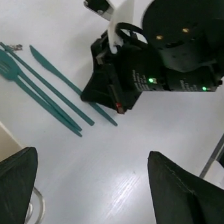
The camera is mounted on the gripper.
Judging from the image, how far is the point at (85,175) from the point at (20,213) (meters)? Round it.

About 0.27m apart.

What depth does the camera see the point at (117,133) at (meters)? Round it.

Somewhere near 0.43m.

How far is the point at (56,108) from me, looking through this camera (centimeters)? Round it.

The depth is 39cm.

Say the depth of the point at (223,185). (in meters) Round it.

Looks like 0.50m.

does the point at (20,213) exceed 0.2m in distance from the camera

No

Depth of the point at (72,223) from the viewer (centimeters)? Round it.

About 35cm.

